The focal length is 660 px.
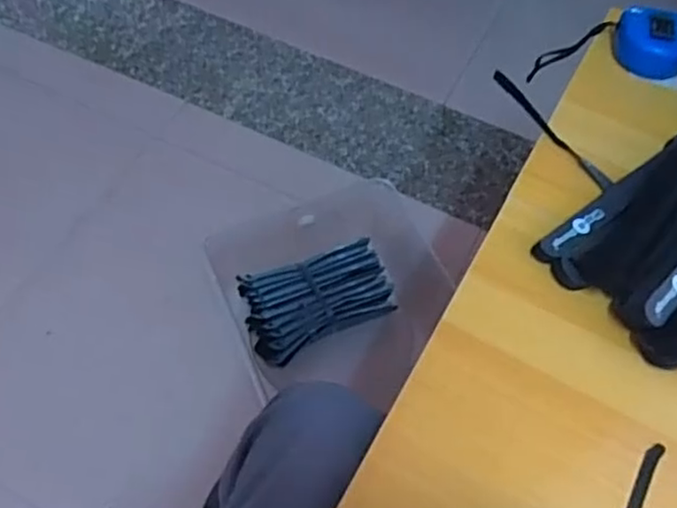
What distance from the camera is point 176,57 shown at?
4.307 ft

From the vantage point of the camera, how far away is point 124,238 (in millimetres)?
1093

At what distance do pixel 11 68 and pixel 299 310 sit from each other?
31.85 inches

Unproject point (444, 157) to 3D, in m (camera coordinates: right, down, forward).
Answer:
(0.196, -0.177, 1.212)

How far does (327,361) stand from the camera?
1008mm

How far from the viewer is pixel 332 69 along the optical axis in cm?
131.8

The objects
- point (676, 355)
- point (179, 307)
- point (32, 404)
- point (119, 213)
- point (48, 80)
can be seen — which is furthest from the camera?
point (48, 80)

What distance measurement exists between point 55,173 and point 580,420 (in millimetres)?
1013

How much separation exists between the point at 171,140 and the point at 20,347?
17.58 inches

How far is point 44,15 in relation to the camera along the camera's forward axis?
1362 mm

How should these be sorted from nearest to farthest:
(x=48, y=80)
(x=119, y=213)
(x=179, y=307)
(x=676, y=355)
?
(x=676, y=355) < (x=179, y=307) < (x=119, y=213) < (x=48, y=80)

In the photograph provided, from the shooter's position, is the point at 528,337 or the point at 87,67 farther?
the point at 87,67

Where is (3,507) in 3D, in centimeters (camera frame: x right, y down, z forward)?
(-42.4, 32.1, 84.0)

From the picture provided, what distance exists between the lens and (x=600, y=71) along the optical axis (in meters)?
0.624

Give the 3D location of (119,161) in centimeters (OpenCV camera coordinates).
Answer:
(-39.0, -16.5, 118.1)

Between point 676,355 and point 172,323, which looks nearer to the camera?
point 676,355

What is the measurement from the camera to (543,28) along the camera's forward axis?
144.0 centimetres

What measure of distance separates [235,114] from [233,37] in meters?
0.218

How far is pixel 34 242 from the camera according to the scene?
3.546 ft

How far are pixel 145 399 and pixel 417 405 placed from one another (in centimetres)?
61.7

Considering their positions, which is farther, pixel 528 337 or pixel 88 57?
pixel 88 57

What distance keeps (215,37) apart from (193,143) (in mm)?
289

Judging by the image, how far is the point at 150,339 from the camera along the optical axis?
985 millimetres
